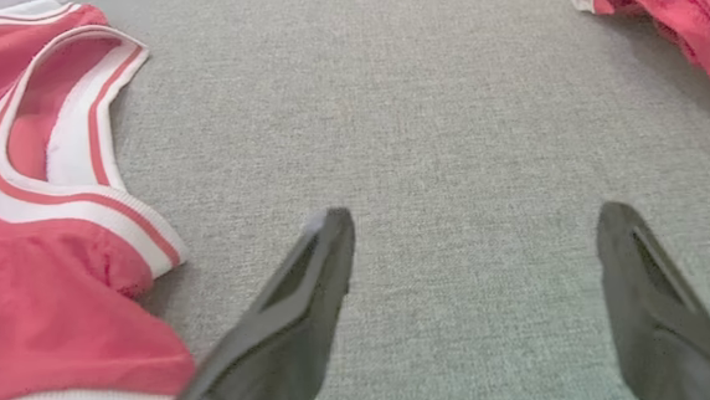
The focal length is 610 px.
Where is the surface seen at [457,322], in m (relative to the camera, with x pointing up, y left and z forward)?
(-0.034, -0.029, 0.171)

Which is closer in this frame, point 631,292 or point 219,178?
point 631,292

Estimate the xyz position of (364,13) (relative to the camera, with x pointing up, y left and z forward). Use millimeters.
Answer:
(98, -5, 322)

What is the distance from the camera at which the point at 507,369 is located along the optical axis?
159mm

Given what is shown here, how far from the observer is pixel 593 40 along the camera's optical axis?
0.27 m

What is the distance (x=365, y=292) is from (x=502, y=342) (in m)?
0.04

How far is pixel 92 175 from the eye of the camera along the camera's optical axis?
0.23m

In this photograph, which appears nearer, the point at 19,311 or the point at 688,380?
the point at 688,380

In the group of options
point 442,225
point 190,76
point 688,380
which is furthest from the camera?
point 190,76

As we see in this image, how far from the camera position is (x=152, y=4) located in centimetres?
38.0

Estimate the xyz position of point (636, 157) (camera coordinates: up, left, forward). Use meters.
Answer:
(0.015, -0.100, 0.206)

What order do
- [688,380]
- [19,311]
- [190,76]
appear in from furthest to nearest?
[190,76] → [19,311] → [688,380]

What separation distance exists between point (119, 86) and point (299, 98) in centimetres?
8.3

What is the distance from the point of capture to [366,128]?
0.785ft

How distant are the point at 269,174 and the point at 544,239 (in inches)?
3.93

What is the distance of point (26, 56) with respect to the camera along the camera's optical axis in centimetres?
30.4

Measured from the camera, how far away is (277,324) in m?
0.08

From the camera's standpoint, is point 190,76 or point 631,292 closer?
point 631,292

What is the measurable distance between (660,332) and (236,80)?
0.773ft

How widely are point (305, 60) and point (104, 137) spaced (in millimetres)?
89

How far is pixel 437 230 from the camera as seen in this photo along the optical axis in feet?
0.64

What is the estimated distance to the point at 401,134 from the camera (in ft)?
0.77

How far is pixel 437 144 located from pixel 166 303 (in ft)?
0.34
